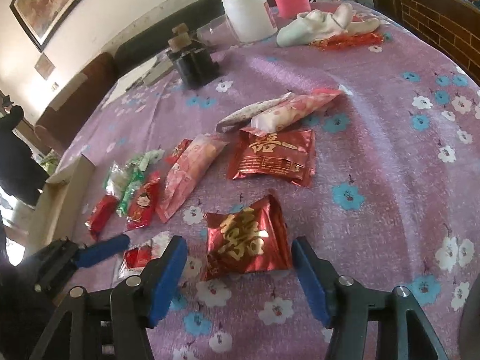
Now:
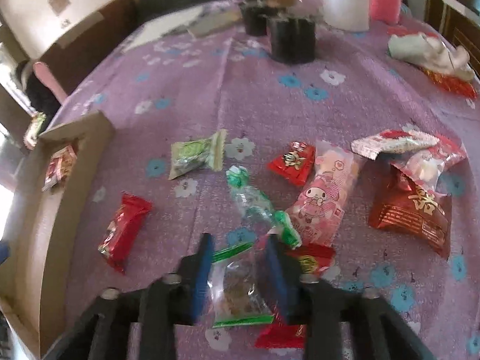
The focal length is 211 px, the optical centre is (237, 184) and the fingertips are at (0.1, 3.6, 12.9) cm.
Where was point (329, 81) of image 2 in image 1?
[221, 90]
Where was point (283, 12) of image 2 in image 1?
[184, 52]
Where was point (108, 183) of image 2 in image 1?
[90, 200]
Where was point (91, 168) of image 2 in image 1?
[79, 195]
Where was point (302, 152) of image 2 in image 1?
[181, 145]
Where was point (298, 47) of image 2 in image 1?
[202, 74]
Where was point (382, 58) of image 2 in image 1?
[269, 52]
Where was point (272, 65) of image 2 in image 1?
[184, 94]
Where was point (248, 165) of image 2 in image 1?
[158, 164]
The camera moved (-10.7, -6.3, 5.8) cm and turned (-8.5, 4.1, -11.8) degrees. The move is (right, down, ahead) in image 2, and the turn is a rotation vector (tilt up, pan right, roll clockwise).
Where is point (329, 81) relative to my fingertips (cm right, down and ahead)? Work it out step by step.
Same point in image 1: (221, 90)
Lens distortion: too large to triangulate
Depth by eye ≈ 18.7 cm
Right of the camera ≈ 9.7 cm
Down from the camera ≈ -10.8 cm
Offset = (right, down, depth) - fingertips = (9.7, -10.8, 18.7) - (0.1, 3.6, 12.9) = (9.6, -14.4, 5.8) cm
Between the fingers? no
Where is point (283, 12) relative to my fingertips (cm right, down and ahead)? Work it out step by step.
Same point in image 1: (184, 52)
Lens distortion: too large to triangulate
Depth by eye ≈ 17.5 cm
Right of the camera ≈ 5.2 cm
Down from the camera ≈ -19.4 cm
Offset = (right, down, depth) - fingertips = (5.2, -19.4, 17.5) - (0.1, 3.6, 12.9) = (5.1, -23.0, 4.6) cm
Between the fingers? no
